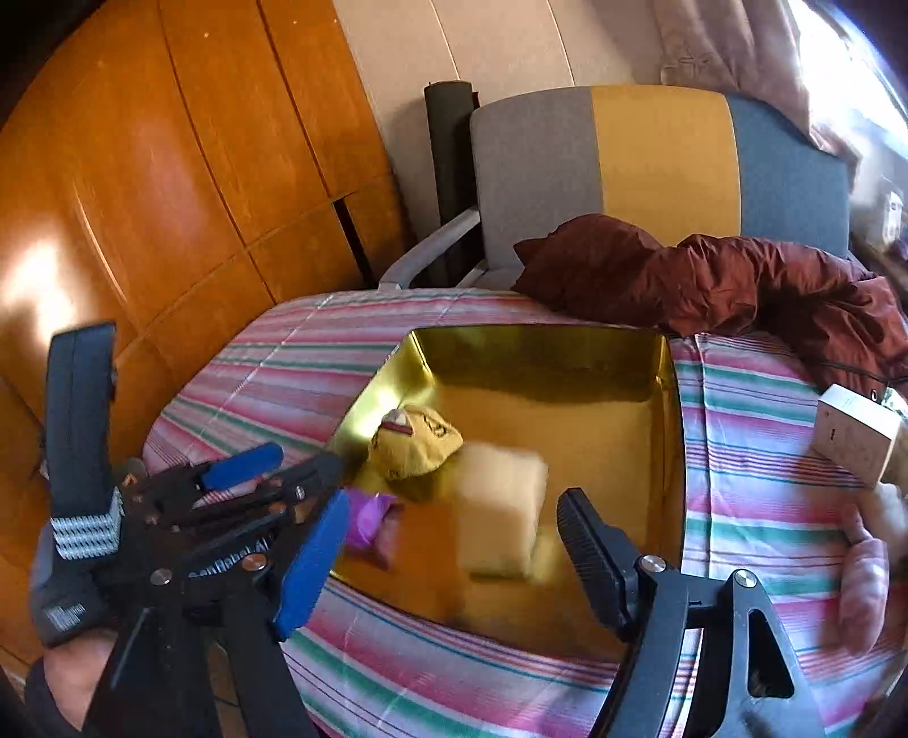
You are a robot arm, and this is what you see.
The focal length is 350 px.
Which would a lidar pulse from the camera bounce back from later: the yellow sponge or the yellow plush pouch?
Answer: the yellow plush pouch
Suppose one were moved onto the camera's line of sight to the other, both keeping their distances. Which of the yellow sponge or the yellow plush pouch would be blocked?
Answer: the yellow plush pouch
